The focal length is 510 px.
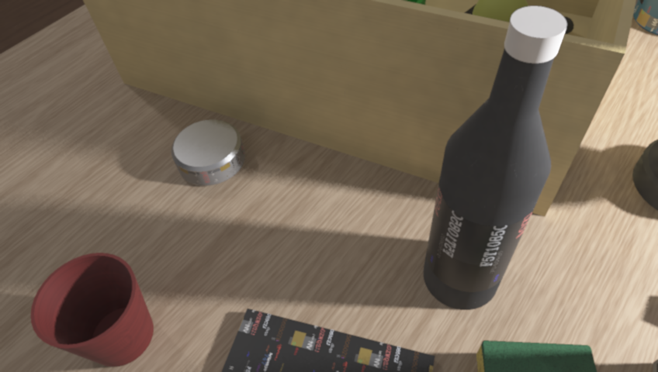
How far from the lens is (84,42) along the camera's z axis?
0.812m

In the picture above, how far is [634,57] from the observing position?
71.0cm

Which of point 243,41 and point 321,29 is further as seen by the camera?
point 243,41

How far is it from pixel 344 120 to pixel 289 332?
0.246m

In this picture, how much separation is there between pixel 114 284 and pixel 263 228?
0.537 ft

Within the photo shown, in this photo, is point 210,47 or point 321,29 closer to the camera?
point 321,29

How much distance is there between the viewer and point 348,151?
24.68 inches

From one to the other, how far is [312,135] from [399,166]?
11.6cm

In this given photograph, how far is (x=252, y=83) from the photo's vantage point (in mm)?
610

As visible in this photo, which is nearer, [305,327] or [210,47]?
[305,327]

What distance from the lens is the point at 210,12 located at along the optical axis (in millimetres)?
550

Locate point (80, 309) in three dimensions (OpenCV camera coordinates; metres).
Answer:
(-0.238, 0.118, 0.483)

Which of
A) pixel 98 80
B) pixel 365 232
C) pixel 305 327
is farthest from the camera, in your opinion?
pixel 98 80

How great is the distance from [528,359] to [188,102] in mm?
529

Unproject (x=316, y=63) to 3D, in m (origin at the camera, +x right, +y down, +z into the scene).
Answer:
(-0.014, -0.131, 0.537)

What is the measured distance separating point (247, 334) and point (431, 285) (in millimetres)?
185

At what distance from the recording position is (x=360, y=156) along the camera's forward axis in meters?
0.624

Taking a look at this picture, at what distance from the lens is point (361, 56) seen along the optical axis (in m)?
0.502

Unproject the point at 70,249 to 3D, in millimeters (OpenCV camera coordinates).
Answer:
(-290, 72, 568)

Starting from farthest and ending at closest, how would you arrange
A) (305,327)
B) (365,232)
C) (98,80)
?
1. (98,80)
2. (365,232)
3. (305,327)

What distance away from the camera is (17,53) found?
803 millimetres

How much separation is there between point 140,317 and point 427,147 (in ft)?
1.108

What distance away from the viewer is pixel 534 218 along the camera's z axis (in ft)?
1.829
